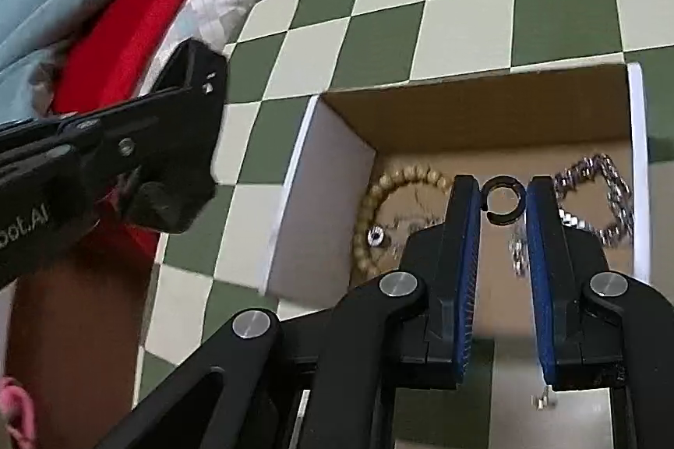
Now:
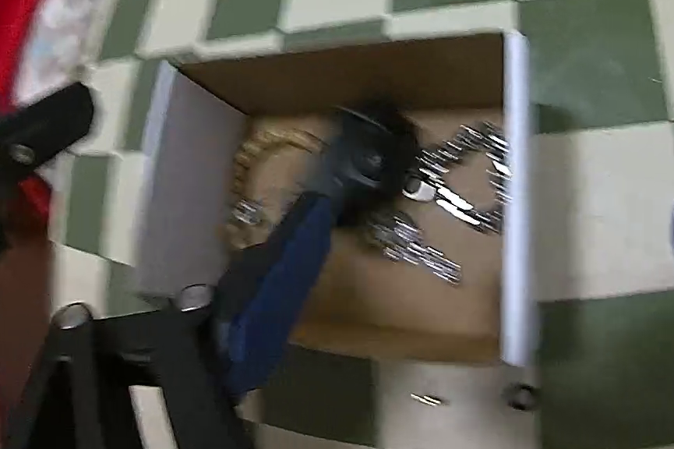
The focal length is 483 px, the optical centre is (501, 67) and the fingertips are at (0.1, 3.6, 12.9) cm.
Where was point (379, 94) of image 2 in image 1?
[505, 131]
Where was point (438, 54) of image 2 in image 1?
[566, 85]
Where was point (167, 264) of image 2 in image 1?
[298, 280]
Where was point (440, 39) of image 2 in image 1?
[570, 69]
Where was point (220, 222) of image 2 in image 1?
[348, 246]
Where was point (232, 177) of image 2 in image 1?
[361, 207]
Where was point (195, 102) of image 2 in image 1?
[333, 131]
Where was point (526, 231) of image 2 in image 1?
[647, 240]
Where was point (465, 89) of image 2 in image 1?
[584, 122]
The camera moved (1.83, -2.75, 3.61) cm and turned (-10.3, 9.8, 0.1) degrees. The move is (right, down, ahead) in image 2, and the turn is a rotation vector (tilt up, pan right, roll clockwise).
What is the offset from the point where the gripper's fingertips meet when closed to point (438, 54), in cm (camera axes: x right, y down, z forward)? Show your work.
Match in image 1: (566, 85)
Lens distortion: small
With the camera's turn undone = (566, 85) rotated by (10.3, -9.8, -0.1) degrees = (483, -2)
Disparity in y = -2 - 54 = -56 px
Pixels from centre = -2 - 67 = -69 px
Depth = (focal length * move down - pixels from centre * move ahead) / disparity = (483 * (-2.75) - (-69) * 3.61) / (-56) = (-1328.25 - (-249.09)) / (-56) = -1079.16 / (-56) = 19.3 cm
Right of the camera = (x - centre x) * depth / focal length = (438 - 501) * 19.3 / 483 = -2.5 cm
Down from the camera = (y - centre y) * depth / focal length = (54 - 67) * 19.3 / 483 = -0.5 cm
Offset = (right, down, depth) - fingertips = (-2.5, -0.5, 19.3) - (0.1, 3.6, 12.9) = (-2.6, -4.1, 6.4) cm
Would the fingertips close on that exact spot? no
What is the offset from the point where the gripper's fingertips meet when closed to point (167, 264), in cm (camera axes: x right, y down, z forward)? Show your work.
Match in image 1: (298, 280)
Lens distortion: too large to triangulate
Depth by eye ≈ 17.7 cm
Right of the camera ≈ -16.2 cm
Down from the camera ≈ 9.5 cm
Offset = (right, down, depth) - fingertips = (-16.2, 9.5, 17.7) - (0.1, 3.6, 12.9) = (-16.3, 5.9, 4.8) cm
Would the fingertips close on that exact spot? no
